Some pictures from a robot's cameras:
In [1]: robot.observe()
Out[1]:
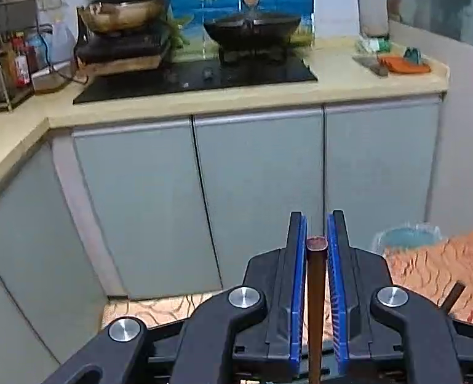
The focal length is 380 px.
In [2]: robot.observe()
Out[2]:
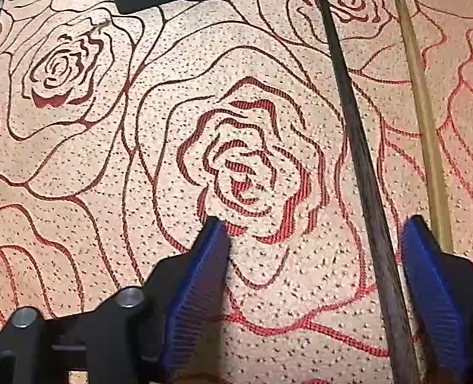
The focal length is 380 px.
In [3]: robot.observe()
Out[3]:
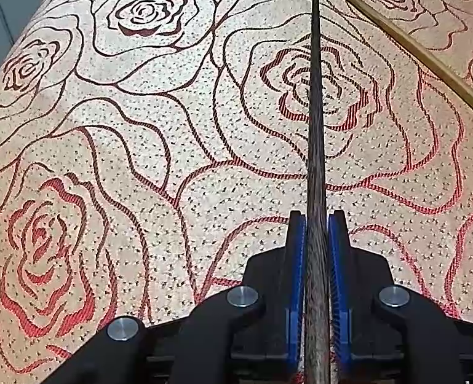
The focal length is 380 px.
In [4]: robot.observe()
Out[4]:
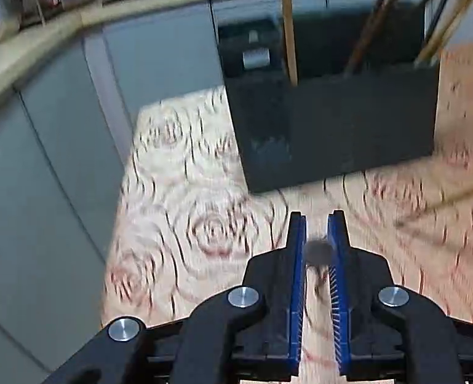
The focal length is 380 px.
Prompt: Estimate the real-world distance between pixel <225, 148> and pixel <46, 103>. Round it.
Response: 65 cm

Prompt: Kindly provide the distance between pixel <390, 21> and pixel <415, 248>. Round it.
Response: 22 cm

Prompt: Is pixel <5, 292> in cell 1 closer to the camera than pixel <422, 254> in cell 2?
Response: no

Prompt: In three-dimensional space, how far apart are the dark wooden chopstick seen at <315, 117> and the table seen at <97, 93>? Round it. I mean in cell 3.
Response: 12 cm

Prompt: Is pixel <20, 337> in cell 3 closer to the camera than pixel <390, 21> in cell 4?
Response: yes

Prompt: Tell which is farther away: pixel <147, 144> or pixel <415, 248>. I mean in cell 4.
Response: pixel <147, 144>

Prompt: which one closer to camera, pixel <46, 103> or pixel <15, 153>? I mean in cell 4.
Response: pixel <15, 153>

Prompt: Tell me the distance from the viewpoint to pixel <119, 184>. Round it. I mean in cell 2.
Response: 16 cm

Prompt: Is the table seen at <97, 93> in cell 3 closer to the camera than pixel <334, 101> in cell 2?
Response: no

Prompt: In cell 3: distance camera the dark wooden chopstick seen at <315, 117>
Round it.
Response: 16 cm

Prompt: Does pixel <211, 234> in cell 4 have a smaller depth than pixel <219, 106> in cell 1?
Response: yes

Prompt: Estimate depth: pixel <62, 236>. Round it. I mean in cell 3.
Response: 14 cm

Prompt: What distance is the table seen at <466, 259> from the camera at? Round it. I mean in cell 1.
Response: 51 cm

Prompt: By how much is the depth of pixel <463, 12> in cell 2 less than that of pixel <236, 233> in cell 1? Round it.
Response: 105 cm

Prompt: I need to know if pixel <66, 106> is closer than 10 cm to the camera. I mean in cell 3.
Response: no

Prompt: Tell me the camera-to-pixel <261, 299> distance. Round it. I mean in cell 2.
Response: 12 cm

